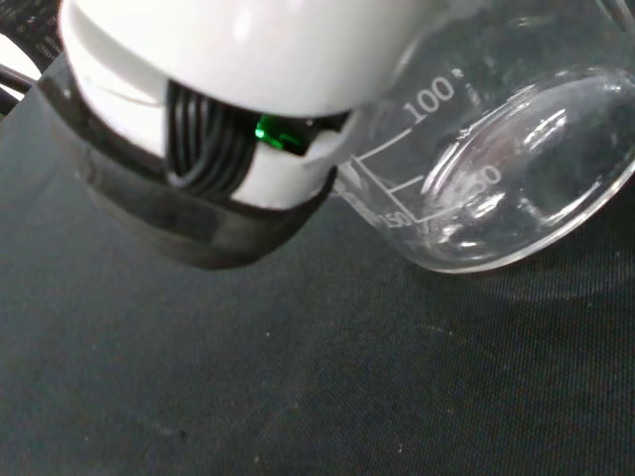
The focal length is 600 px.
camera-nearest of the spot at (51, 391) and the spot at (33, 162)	The spot at (51, 391)
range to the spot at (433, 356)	129mm
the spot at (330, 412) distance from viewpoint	136mm
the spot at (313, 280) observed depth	169mm
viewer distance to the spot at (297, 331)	159mm
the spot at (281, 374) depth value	152mm
